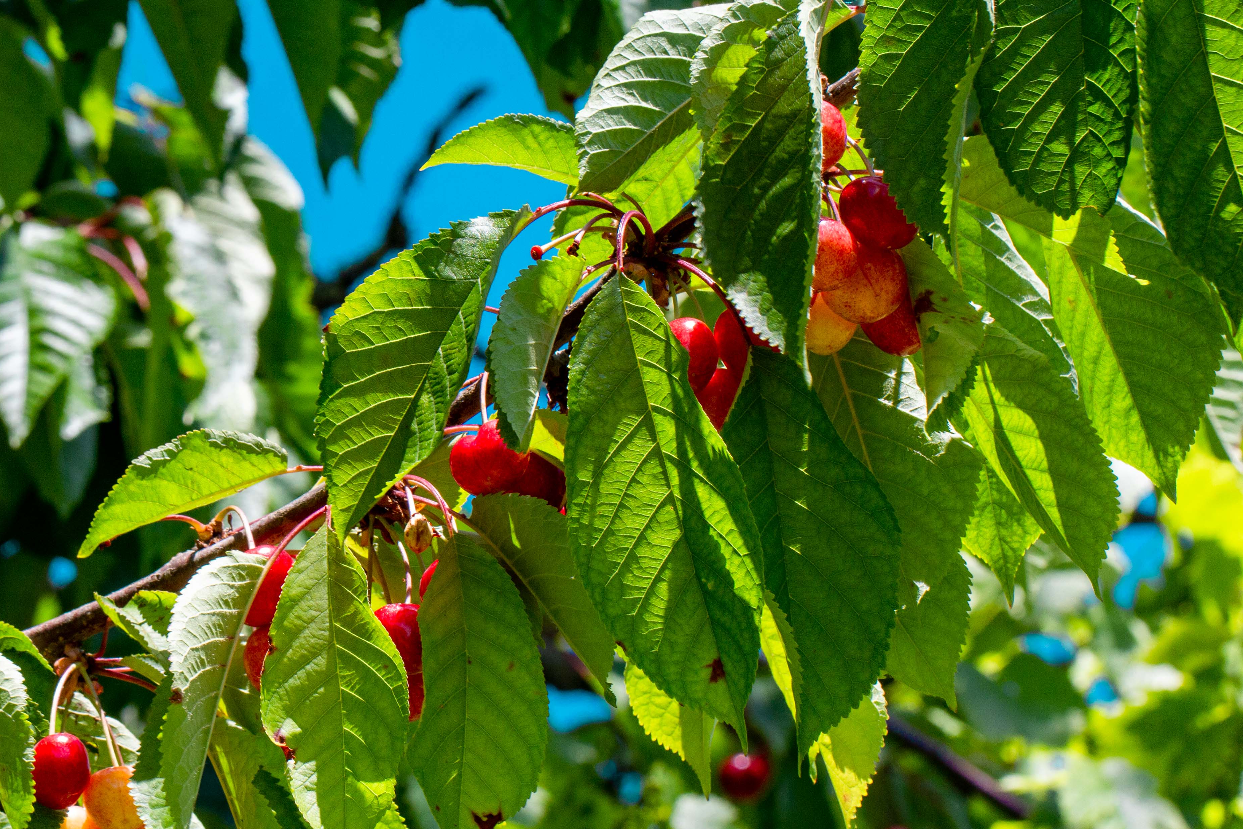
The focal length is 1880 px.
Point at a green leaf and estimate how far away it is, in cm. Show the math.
Pixel: (661, 507)
Edges: (604, 288), (717, 717)
Apparent span = √((717 − 604)² + (717 − 288)²) = 444 px
Physical span ≈ 11.0 cm
Depth = focal length × physical span / apparent span = 1880 × 11.0 / 444 = 46.6 cm
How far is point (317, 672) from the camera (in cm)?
51.4
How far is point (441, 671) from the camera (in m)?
0.525
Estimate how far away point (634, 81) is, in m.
0.509
